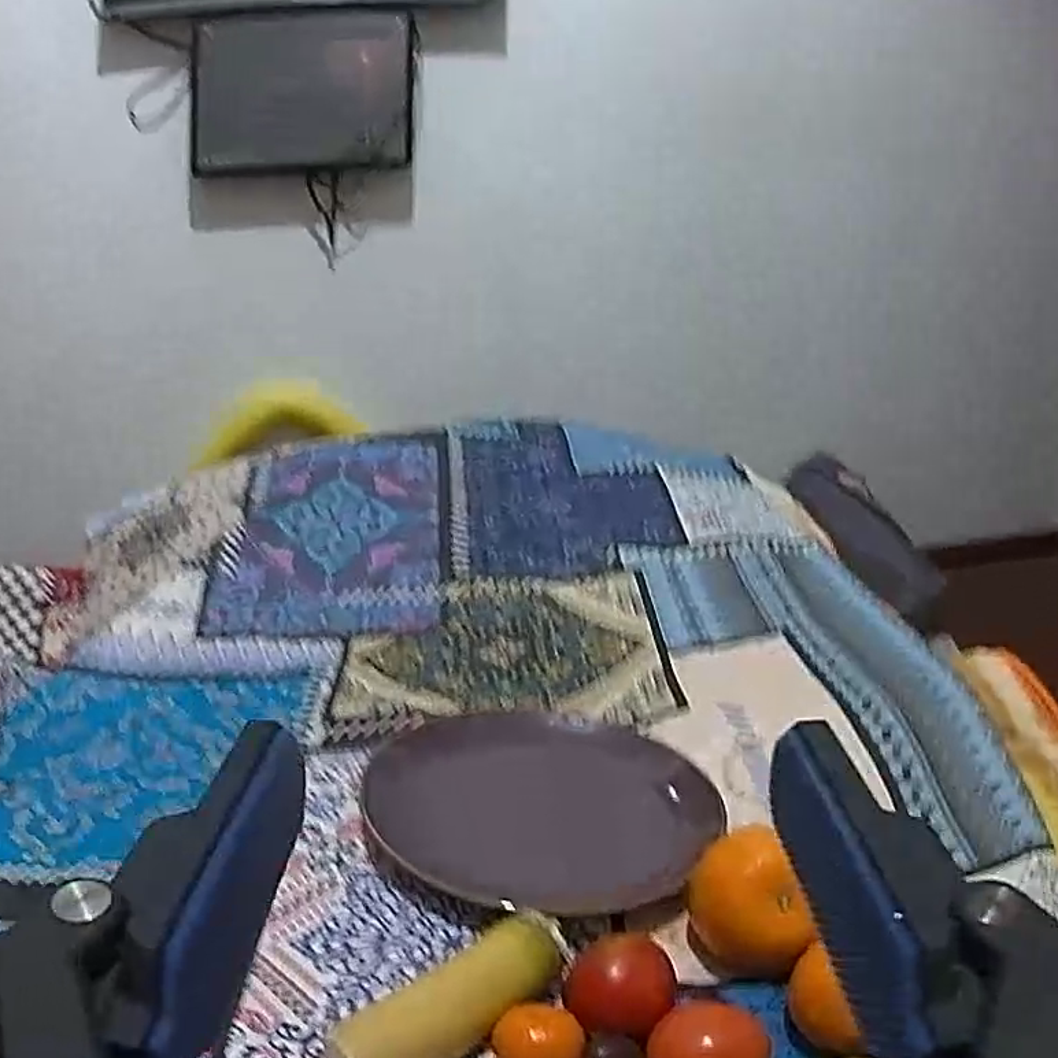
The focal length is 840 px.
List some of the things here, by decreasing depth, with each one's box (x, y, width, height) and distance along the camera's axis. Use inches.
- small black monitor: [190, 11, 224, 166]; 50.1 in
- purple oval plate: [362, 711, 364, 206]; 17.3 in
- large orange fruit: [687, 825, 127, 155]; 12.9 in
- red tomato: [563, 933, 114, 107]; 11.4 in
- large orange fruit: [787, 940, 78, 115]; 11.1 in

